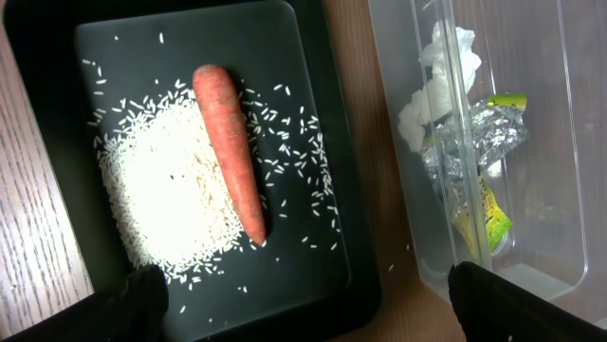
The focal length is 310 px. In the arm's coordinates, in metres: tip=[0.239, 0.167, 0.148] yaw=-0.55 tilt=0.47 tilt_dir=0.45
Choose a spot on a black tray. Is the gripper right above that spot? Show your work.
Black tray: at (310, 299)
Spot straight below the gripper: (255, 204)
Gap right in the picture ≈ 0.048 m
Gap up in the picture ≈ -0.088 m
Picture right, in the arm's axes = (cos(yaw), sin(yaw)) = (cos(-0.55), sin(-0.55)) = (0.853, -0.523)
Picture up, in the arm's axes = (-sin(yaw), cos(yaw)) = (0.523, 0.853)
Move = gap right × picture right + gap up × picture up = 0.048 × (0.853, -0.523) + (-0.088) × (0.523, 0.853) = (-0.005, -0.100) m
Goal = tip + move = (0.239, 0.167) + (-0.005, -0.100) = (0.234, 0.067) m
Distance to move = √((-0.005)² + (-0.100)²) = 0.100 m
Lined up (within 0.02 m)? 0.100 ≥ 0.02, so no
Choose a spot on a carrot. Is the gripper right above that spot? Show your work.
Carrot: at (213, 85)
Spot straight below the gripper: (255, 204)
Gap right in the picture ≈ -0.030 m
Gap up in the picture ≈ 0.085 m
Picture right, in the arm's axes = (cos(yaw), sin(yaw)) = (cos(-0.55), sin(-0.55)) = (0.853, -0.523)
Picture up, in the arm's axes = (-sin(yaw), cos(yaw)) = (0.523, 0.853)
Move = gap right × picture right + gap up × picture up = -0.030 × (0.853, -0.523) + 0.085 × (0.523, 0.853) = (0.019, 0.088) m
Goal = tip + move = (0.239, 0.167) + (0.019, 0.088) = (0.258, 0.255) m
Distance to move = √(0.019² + 0.088²) = 0.090 m
Lined up (within 0.02 m)? 0.090 ≥ 0.02, so no
